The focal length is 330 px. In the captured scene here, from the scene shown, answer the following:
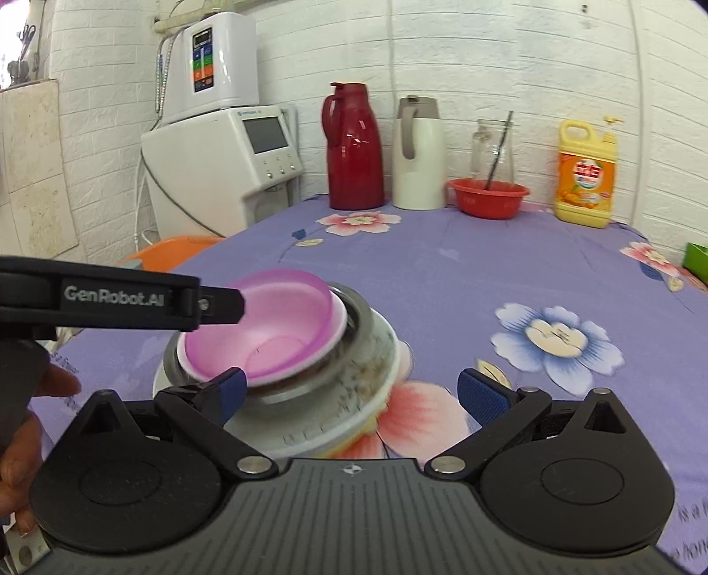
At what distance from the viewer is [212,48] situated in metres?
0.610

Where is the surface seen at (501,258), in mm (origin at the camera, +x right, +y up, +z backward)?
(216, 45, -450)

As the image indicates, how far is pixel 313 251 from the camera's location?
499mm

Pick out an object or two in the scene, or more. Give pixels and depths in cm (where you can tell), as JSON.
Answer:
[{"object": "pink-purple bowl", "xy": [270, 332], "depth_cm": 23.8}, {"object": "steel bowl", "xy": [354, 310]}]

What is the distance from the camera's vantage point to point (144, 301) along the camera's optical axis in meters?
0.094

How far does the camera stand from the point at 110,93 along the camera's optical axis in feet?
2.244

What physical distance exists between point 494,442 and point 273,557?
0.168 feet

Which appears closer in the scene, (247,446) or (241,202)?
(247,446)

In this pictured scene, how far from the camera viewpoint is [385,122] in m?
0.777

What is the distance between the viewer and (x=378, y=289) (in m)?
0.383

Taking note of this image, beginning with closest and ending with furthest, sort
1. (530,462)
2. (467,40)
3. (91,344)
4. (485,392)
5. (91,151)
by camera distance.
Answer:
(530,462) < (485,392) < (91,344) < (467,40) < (91,151)

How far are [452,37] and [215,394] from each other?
874 mm

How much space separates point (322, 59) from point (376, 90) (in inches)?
7.32

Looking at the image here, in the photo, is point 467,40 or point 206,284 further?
point 467,40

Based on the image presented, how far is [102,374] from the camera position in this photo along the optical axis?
25.5 centimetres

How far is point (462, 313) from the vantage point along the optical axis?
12.90 inches

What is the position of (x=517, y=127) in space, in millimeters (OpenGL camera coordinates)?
(396, 390, -661)

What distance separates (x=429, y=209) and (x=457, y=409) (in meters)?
0.553
